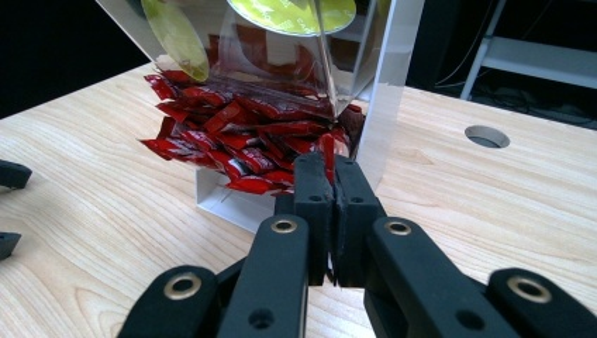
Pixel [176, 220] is zero centimetres above the table.
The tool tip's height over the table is thirteen centimetres.
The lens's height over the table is twenty-one centimetres.
